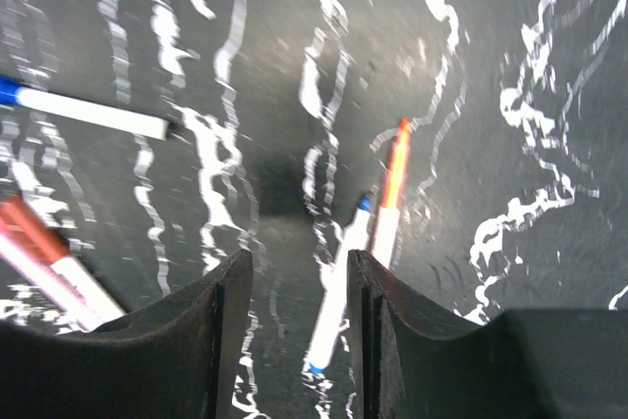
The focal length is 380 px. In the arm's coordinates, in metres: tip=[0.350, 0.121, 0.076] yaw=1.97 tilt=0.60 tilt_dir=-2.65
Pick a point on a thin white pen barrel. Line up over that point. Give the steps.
Thin white pen barrel: pixel (122, 120)
Going straight down, the gripper lands at: (308, 214)
Error right in the image ≈ -0.091 m
Error up in the image ≈ 0.049 m
Image right, in the arm's axes = (cos(yaw), sin(yaw)) = (cos(1.97), sin(1.97)) = (-0.389, 0.921)
Image up, in the arm's axes = (-sin(yaw), cos(yaw)) = (-0.921, -0.389)
Move = error right × image right + error up × image up = -0.091 × (-0.389, 0.921) + 0.049 × (-0.921, -0.389) = (-0.010, -0.103) m
New position = tip + move = (0.350, 0.121) + (-0.010, -0.103) = (0.340, 0.018) m
Length of the move = √((-0.010)² + (-0.103)²) = 0.103 m
Lined up already (within 0.02 m)? 0.103 ≥ 0.02, so no
